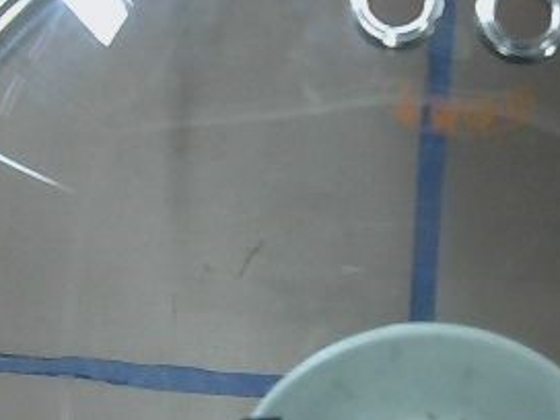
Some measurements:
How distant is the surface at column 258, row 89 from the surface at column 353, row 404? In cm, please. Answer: 22.5 cm
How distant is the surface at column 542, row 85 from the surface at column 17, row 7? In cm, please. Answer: 21.7 cm
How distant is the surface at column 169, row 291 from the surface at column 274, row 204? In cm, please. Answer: 5.4 cm
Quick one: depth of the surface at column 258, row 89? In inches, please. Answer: 14.4 in
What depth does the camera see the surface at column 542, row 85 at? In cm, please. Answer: 35.7 cm
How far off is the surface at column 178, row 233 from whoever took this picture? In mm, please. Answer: 381 mm
